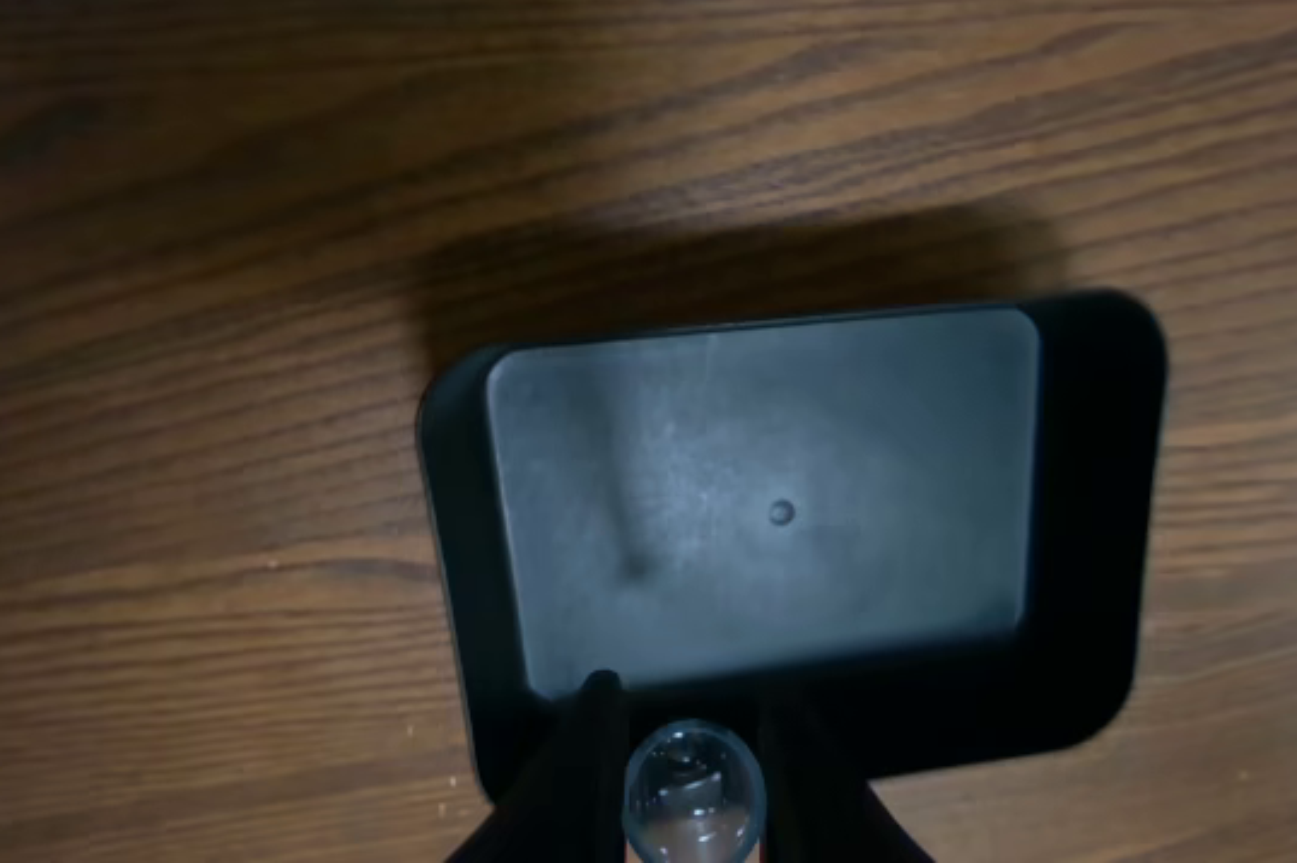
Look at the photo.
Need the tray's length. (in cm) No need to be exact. 18
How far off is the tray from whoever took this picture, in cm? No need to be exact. 22
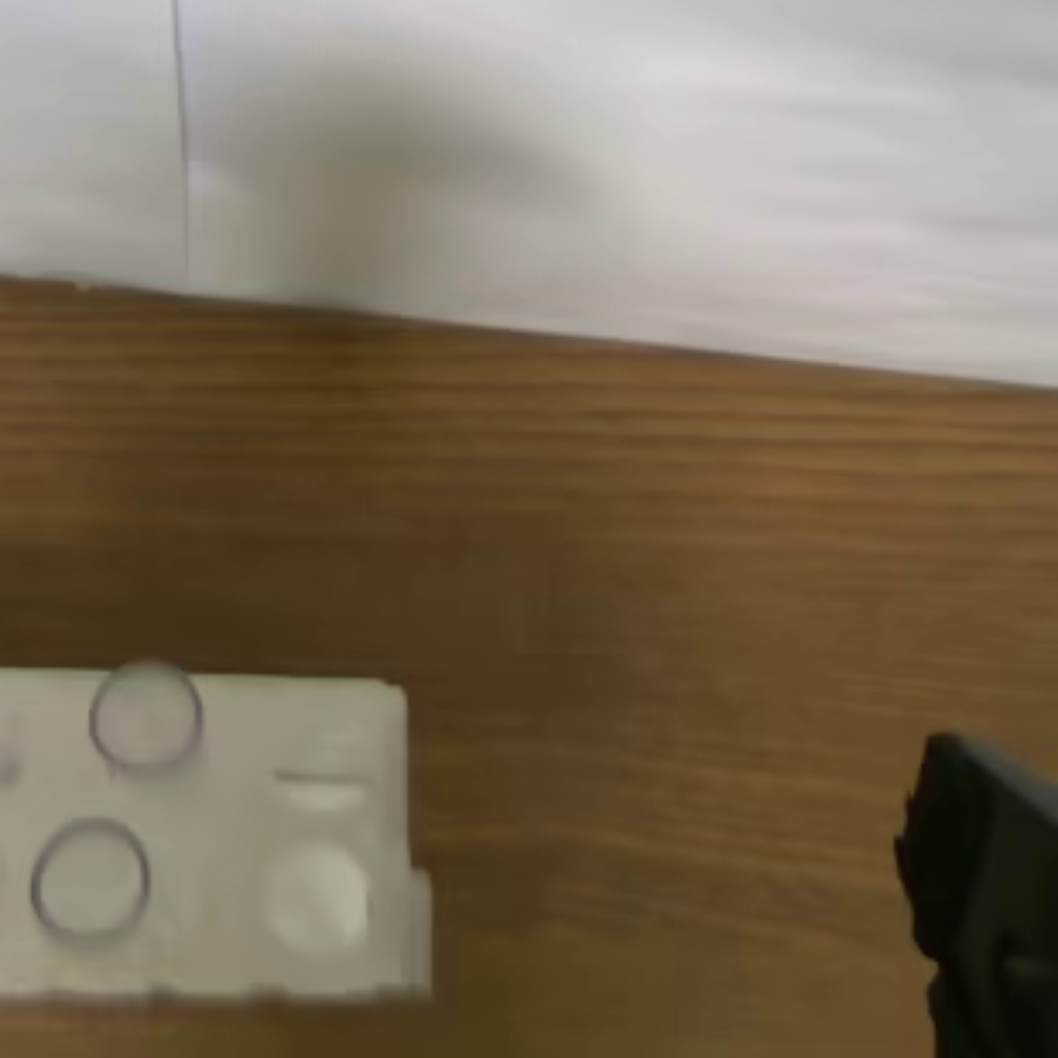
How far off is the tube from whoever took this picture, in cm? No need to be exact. 21
